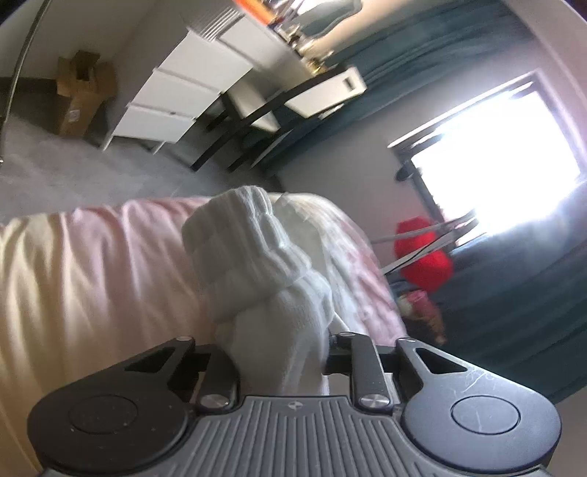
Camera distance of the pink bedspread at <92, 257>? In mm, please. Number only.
177
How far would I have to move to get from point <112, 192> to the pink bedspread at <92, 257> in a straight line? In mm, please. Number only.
885
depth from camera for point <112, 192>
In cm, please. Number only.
84.4
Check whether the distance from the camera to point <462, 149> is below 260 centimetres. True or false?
True.
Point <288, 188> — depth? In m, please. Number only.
1.949
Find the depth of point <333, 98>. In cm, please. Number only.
118.0
